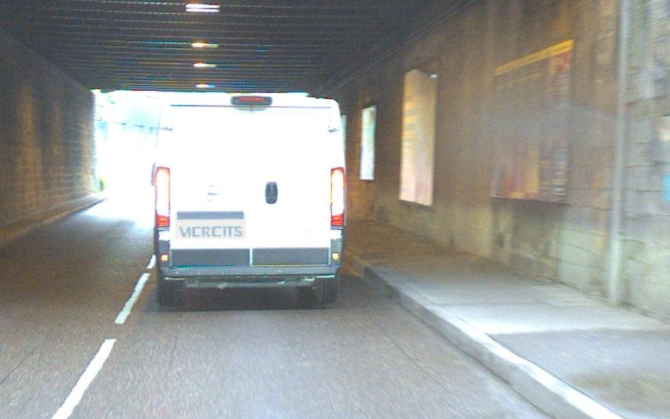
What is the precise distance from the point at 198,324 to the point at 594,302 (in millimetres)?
4129

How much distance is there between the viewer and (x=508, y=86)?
16080mm

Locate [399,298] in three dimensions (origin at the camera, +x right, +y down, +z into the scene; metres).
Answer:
(0.76, 0.99, 13.58)

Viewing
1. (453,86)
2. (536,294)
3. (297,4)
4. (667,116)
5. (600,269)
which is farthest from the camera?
(297,4)

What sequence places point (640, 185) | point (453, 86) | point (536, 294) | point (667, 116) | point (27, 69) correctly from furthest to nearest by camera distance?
point (27, 69), point (453, 86), point (536, 294), point (640, 185), point (667, 116)

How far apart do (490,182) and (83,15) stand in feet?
36.7

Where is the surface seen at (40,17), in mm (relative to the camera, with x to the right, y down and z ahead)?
(-6444, -4028, 25982)

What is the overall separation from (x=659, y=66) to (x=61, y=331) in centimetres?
621

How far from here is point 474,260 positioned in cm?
1725

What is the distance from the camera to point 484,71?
58.0ft

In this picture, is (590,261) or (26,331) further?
(590,261)

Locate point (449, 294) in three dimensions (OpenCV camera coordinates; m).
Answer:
(1.29, 0.91, 13.00)

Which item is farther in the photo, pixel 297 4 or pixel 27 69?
pixel 27 69

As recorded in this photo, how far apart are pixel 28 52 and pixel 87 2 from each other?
828 centimetres

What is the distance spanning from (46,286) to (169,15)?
9.86 metres

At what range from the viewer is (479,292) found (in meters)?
13.2

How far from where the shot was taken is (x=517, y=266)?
15448 mm

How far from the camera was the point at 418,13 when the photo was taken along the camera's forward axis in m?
23.9

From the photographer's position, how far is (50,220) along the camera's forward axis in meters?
31.1

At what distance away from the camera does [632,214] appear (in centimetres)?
1117

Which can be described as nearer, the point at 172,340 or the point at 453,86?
the point at 172,340

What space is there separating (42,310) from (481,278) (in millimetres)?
5303

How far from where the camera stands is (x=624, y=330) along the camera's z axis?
1004 centimetres
